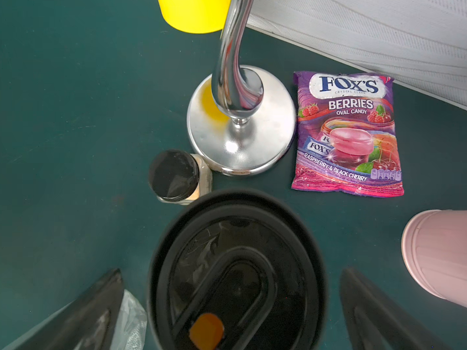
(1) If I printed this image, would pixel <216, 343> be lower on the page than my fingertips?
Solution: Yes
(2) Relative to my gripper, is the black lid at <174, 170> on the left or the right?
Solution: Left
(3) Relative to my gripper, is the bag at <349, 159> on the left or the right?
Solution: Right
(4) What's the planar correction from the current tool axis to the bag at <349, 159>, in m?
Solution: Right 0.147m and down 0.035m
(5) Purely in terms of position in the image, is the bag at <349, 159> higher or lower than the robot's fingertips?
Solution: Higher
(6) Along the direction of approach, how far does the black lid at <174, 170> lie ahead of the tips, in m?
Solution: About 0.105m
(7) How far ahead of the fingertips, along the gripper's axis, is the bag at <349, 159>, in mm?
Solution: About 178mm
